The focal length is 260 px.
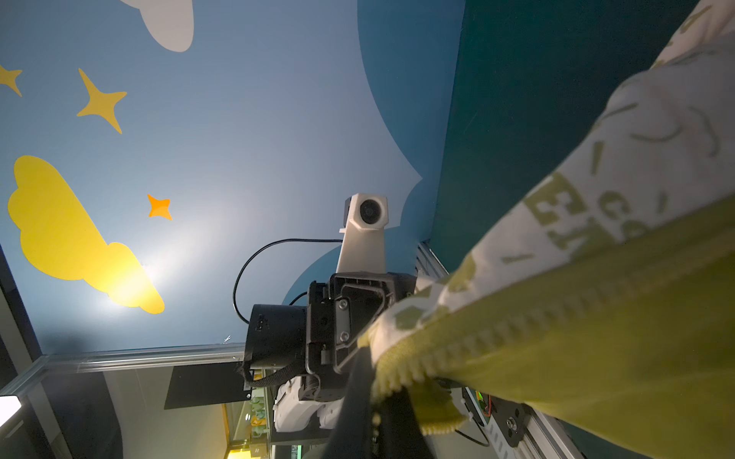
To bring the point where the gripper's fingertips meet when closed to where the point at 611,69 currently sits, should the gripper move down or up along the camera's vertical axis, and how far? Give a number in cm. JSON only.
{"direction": "up", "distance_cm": 17.3}

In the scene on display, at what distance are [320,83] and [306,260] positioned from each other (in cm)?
38.9

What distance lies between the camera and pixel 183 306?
64.0 centimetres

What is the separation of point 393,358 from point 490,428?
0.46 m

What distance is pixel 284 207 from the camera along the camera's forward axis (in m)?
0.60

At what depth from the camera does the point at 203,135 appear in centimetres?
53.0

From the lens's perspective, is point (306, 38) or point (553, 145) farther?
point (306, 38)

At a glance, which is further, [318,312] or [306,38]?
[306,38]

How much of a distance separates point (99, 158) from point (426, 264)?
2.376ft

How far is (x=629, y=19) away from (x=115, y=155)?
0.79m

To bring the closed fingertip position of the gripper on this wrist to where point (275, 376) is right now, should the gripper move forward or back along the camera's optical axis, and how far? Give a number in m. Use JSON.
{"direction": "forward", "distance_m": 0.136}

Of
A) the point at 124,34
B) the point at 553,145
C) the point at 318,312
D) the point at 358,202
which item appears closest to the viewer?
the point at 318,312

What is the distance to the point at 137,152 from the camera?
0.52 m

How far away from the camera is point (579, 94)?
26.3 centimetres

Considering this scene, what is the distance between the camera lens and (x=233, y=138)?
1.773 feet

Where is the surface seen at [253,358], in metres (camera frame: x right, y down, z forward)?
(-0.100, 0.118, 0.224)

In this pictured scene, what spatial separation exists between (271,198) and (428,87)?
1.382 feet

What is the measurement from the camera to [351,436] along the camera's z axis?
62 millimetres

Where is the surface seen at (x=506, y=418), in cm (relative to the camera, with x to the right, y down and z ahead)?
(18.5, 26.0, 34.7)

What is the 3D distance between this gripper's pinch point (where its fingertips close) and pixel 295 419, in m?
0.41

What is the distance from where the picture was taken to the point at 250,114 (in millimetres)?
532

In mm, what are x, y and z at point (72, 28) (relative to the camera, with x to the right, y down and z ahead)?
(-514, -299, 445)

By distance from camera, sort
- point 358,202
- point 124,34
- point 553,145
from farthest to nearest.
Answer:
1. point 124,34
2. point 553,145
3. point 358,202

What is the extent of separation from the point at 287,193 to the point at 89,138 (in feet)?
1.24

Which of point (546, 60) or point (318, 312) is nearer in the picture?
point (318, 312)

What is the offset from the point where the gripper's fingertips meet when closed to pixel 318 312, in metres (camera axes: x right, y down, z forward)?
(-0.037, 0.019, 0.100)

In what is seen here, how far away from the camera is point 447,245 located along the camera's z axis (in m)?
0.54
